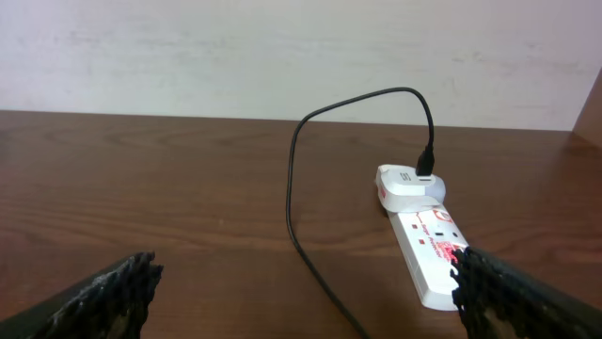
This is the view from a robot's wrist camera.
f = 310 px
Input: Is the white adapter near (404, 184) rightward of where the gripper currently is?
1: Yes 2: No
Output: 1
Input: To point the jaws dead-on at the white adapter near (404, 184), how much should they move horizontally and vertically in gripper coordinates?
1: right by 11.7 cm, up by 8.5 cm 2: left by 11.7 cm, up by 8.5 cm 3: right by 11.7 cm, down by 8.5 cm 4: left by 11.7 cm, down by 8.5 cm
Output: 3
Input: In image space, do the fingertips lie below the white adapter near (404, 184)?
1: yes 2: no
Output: 1
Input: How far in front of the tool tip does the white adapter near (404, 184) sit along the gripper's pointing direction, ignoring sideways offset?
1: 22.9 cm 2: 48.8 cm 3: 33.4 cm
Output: 1
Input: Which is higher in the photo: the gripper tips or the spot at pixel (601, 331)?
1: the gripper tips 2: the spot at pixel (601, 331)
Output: 1
